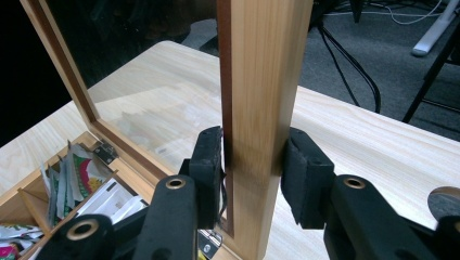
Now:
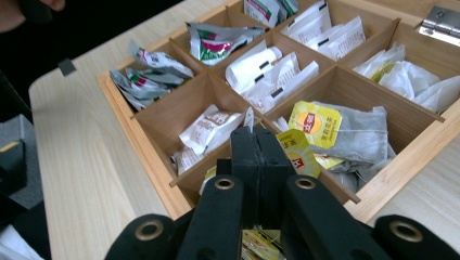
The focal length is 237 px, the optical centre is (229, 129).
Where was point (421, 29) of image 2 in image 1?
hidden
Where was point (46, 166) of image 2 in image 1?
out of view
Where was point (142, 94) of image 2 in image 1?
out of view
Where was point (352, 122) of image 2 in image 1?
out of view
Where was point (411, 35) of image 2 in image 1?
hidden
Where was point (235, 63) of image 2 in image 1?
out of view
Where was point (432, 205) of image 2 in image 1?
out of view
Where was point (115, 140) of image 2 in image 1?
out of view
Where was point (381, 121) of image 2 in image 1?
out of view
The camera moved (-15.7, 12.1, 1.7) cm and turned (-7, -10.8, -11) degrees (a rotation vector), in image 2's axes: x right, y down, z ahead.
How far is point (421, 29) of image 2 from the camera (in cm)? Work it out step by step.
In image 1: hidden, so can't triangulate
Depth by eye ≈ 17.5 cm
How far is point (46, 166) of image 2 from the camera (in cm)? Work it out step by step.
In image 1: out of view, so can't triangulate
Depth by eye ≈ 26.8 cm
